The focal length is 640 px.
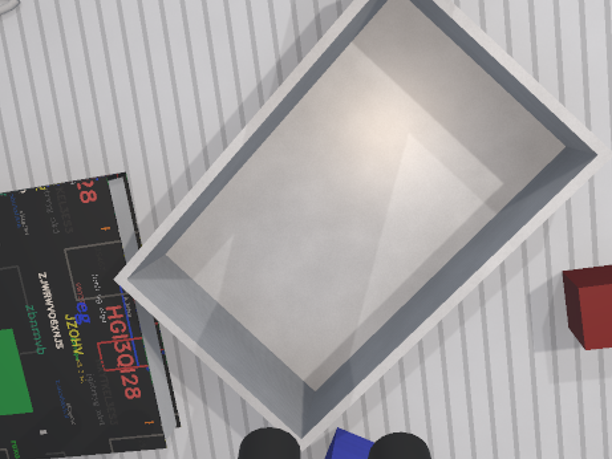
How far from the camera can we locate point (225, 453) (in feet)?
1.20

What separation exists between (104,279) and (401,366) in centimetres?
16.2

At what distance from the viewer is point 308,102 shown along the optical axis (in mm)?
317

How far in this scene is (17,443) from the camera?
1.165ft

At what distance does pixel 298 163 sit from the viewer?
12.73 inches

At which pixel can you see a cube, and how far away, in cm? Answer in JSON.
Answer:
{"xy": [608, 307], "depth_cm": 28.9}

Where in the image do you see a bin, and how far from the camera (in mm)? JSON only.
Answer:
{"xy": [360, 204], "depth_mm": 323}

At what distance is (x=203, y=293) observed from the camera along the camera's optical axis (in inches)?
13.38

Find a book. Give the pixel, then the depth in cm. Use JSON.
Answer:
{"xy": [17, 330], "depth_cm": 34.1}

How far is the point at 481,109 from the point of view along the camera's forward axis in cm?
30.6

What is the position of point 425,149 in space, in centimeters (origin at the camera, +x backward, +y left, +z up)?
(-31.3, -5.9, 4.0)

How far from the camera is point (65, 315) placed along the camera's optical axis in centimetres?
33.6

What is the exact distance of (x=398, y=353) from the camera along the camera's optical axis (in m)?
0.28

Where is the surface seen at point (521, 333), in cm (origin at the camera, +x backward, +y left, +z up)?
(-32.7, -11.0, -5.3)
